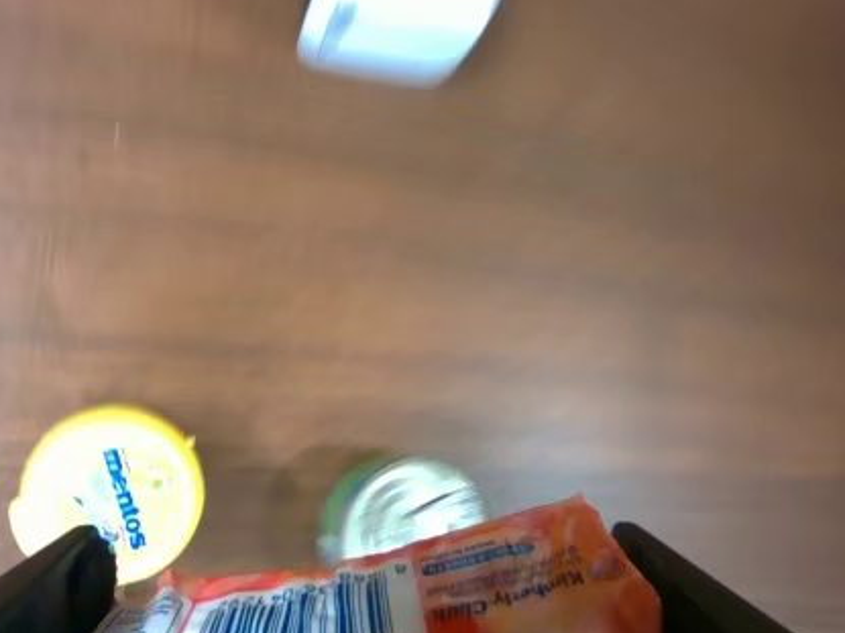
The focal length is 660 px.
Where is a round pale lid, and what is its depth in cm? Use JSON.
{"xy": [110, 479], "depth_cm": 20.7}
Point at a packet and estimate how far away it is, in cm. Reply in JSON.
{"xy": [510, 607], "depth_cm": 7.4}
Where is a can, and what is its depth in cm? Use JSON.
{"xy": [402, 501], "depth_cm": 30.6}
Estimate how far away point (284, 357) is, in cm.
32.7
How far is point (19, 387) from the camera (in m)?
0.286
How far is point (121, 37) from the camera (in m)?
0.317
